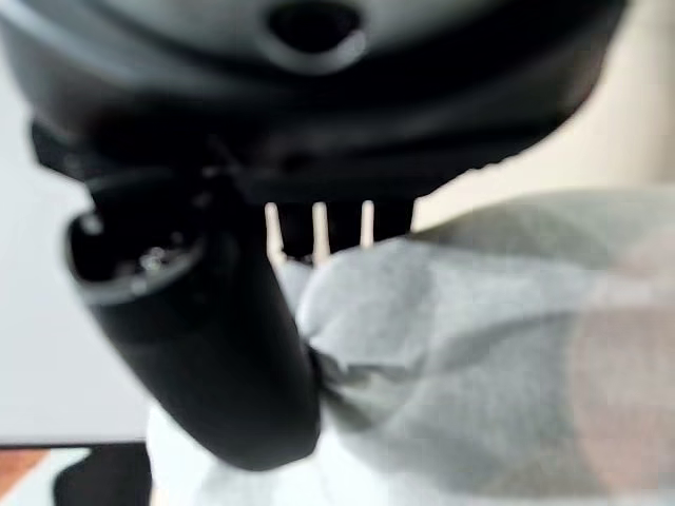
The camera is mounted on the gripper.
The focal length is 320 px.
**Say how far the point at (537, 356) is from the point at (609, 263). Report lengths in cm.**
3.5 cm

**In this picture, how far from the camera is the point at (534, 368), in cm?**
8.8 cm

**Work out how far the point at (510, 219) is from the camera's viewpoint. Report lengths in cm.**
10.5 cm

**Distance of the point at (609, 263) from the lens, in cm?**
9.2 cm

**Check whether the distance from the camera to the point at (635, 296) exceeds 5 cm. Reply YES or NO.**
YES

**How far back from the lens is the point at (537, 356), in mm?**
88 mm

